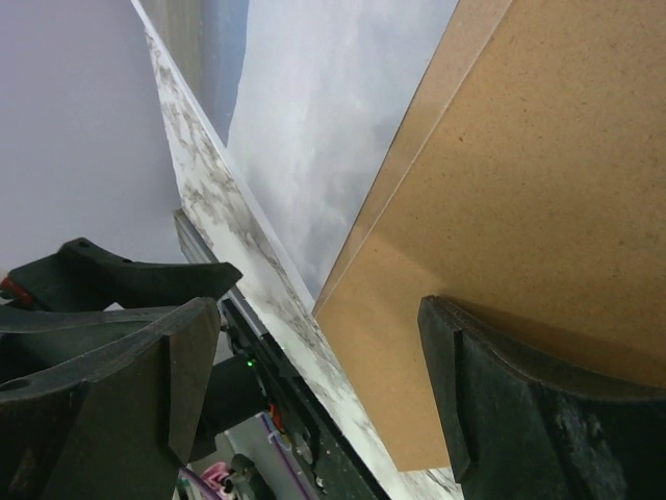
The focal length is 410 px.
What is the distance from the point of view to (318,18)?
6.15 inches

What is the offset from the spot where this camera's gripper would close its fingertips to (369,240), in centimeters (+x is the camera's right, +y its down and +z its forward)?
(2.1, -2.5, 2.6)

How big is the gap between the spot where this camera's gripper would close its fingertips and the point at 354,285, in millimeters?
51

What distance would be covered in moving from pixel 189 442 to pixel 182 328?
34 millimetres

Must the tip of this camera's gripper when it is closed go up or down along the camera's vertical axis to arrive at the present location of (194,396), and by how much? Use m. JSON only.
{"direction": "down", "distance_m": 0.023}

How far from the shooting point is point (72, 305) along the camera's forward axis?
0.25 metres

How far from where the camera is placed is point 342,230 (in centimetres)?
19.2

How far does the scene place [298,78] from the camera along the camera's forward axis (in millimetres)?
183

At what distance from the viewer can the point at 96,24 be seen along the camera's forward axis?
425 mm

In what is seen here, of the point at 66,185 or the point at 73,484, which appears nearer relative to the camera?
the point at 73,484

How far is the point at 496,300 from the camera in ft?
0.41

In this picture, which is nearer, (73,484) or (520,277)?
(73,484)

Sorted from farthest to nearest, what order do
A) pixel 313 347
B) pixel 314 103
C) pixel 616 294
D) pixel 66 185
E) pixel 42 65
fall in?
1. pixel 66 185
2. pixel 42 65
3. pixel 313 347
4. pixel 314 103
5. pixel 616 294

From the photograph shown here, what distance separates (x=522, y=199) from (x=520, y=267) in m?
0.02

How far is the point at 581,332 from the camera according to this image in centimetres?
10.5

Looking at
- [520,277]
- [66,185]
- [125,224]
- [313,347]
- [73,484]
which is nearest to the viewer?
[73,484]

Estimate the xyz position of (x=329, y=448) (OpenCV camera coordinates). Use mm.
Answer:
(-5, 160, 331)

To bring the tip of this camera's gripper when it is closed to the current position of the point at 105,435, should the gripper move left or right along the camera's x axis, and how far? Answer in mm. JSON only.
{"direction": "left", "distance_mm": 36}

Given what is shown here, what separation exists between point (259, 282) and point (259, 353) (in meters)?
0.09

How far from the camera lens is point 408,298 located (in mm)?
165

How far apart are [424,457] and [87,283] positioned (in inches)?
9.27

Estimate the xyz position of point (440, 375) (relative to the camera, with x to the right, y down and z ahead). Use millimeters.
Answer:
(32, 37, 123)

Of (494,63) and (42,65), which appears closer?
(494,63)

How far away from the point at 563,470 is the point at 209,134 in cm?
31.6

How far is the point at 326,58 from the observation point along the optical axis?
0.527 ft

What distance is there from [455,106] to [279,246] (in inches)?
6.70

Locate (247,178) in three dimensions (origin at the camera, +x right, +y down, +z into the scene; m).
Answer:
(-0.061, -0.050, 0.280)
